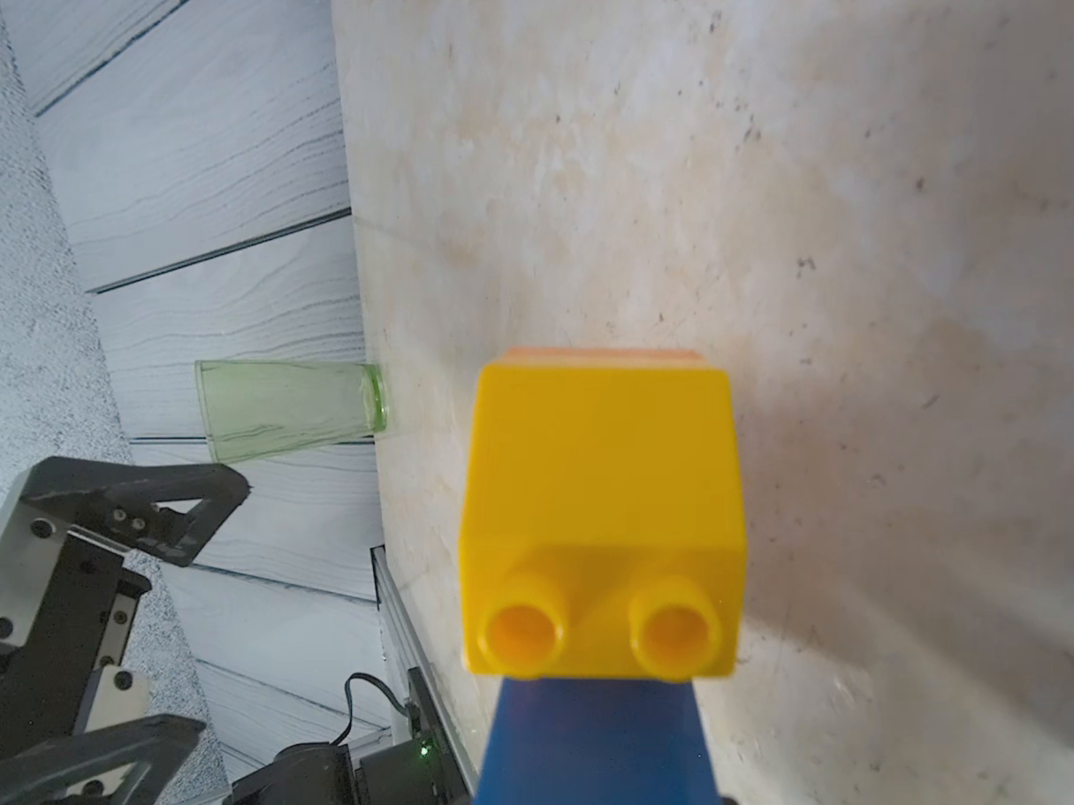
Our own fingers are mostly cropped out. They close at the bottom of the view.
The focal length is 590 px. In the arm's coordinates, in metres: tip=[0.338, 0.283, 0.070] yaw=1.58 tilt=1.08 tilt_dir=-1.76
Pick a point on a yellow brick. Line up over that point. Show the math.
Yellow brick: at (603, 534)
Where the gripper would land: (843, 693)
Gap right in the picture: about 0.005 m (measured parallel to the ground, though from here the point appears left of the landing spot)
Gap up in the picture: about 0.046 m
Picture right, in the arm's axes = (cos(yaw), sin(yaw)) = (cos(1.58), sin(1.58)) = (-0.009, 1.000)
Picture up, in the arm's axes = (-sin(yaw), cos(yaw)) = (-1.000, -0.009)
Move = gap right * picture right + gap up * picture up = 0.005 * (-0.009, 1.000) + 0.046 * (-1.000, -0.009) = (-0.046, 0.005) m
Target = tip + move = (0.338, 0.283) + (-0.046, 0.005) = (0.292, 0.288) m
Distance to move = sqrt((-0.046)^2 + 0.005^2) = 0.046 m
Lined up to begin with (within 0.02 m)? 0.046 >= 0.02, so no
